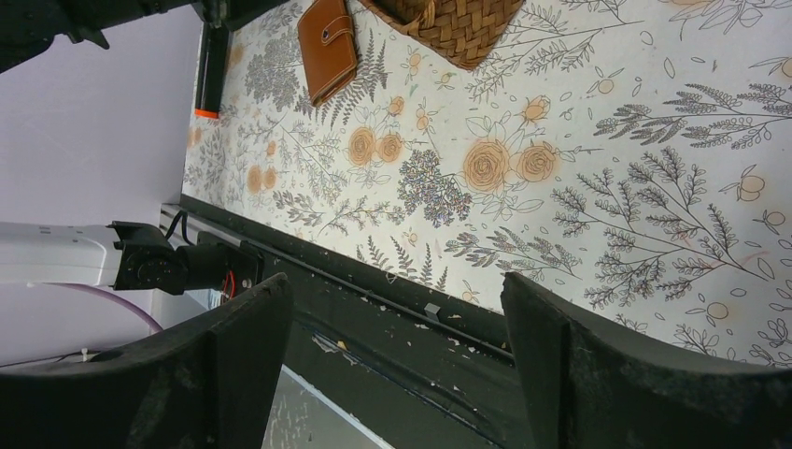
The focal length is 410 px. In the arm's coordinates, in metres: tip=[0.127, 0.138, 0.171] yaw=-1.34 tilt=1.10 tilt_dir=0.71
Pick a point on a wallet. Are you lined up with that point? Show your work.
Wallet: pixel (325, 30)
Going straight down, the gripper lands at: (567, 263)
Gap right in the image ≈ -0.243 m
Gap up in the image ≈ 0.244 m
Image right, in the arm's axes = (cos(yaw), sin(yaw)) = (cos(-1.34), sin(-1.34)) = (0.229, -0.973)
Image up, in the arm's axes = (-sin(yaw), cos(yaw)) = (0.973, 0.229)
Move = gap right × image right + gap up × image up = -0.243 × (0.229, -0.973) + 0.244 × (0.973, 0.229) = (0.182, 0.292) m
Target = tip + move = (0.127, 0.138) + (0.182, 0.292) = (0.309, 0.430) m
Length of the move = √(0.182² + 0.292²) = 0.344 m
Lined up (within 0.02 m)? 0.344 ≥ 0.02, so no
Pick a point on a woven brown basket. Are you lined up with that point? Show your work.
Woven brown basket: pixel (458, 27)
Going straight down, the gripper lands at: (567, 263)
Gap right in the image ≈ -0.052 m
Gap up in the image ≈ 0.163 m
Image right, in the arm's axes = (cos(yaw), sin(yaw)) = (cos(-1.34), sin(-1.34)) = (0.229, -0.973)
Image up, in the arm's axes = (-sin(yaw), cos(yaw)) = (0.973, 0.229)
Move = gap right × image right + gap up × image up = -0.052 × (0.229, -0.973) + 0.163 × (0.973, 0.229) = (0.147, 0.088) m
Target = tip + move = (0.127, 0.138) + (0.147, 0.088) = (0.274, 0.226) m
Length of the move = √(0.147² + 0.088²) = 0.171 m
Lined up (within 0.02 m)? 0.171 ≥ 0.02, so no
